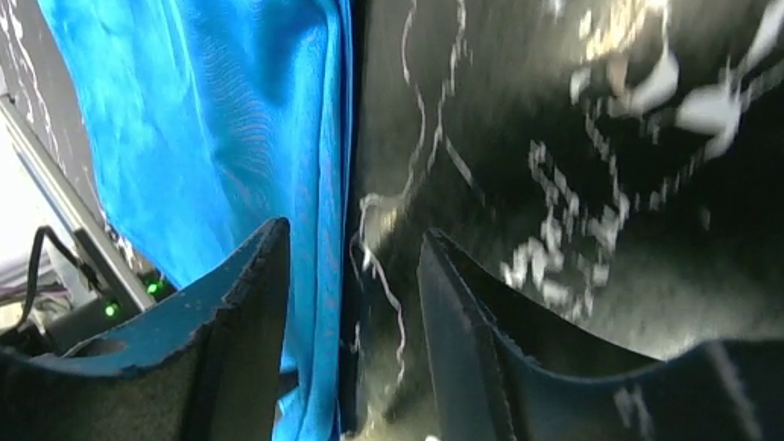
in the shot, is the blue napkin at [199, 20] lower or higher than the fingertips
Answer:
Higher.
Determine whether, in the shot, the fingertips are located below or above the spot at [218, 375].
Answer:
Above.
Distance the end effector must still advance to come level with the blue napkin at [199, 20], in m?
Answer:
0.07 metres.
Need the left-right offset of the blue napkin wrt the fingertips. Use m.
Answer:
0.04 metres to the left.
